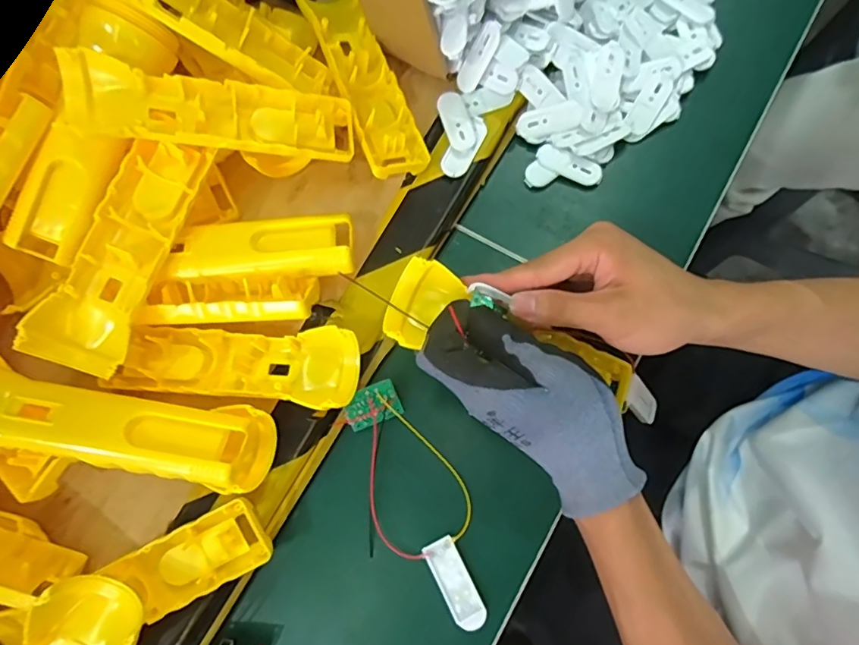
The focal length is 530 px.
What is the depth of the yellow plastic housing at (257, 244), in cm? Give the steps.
Edges: (168, 256), (352, 245)
True size ≈ 12.3 cm
Size in pixels = √((352 − 168)² + (256 − 245)²) = 184 px
Depth = focal length × true size / size in pixels = 530 × 12.3 / 184 = 35.4 cm
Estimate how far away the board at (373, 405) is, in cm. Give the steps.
Edges: (345, 417), (397, 394)
True size ≈ 3.8 cm
Size in pixels = √((397 − 345)² + (417 − 394)²) = 57 px
Depth = focal length × true size / size in pixels = 530 × 3.8 / 57 = 35.3 cm
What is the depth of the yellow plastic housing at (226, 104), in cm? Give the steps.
Edges: (61, 85), (352, 141)
True size ≈ 18.6 cm
Size in pixels = √((352 − 61)² + (141 − 85)²) = 296 px
Depth = focal length × true size / size in pixels = 530 × 18.6 / 296 = 33.3 cm
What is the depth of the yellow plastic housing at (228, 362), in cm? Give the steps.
Edges: (99, 381), (358, 380)
True size ≈ 16.4 cm
Size in pixels = √((358 − 99)² + (381 − 380)²) = 259 px
Depth = focal length × true size / size in pixels = 530 × 16.4 / 259 = 33.6 cm
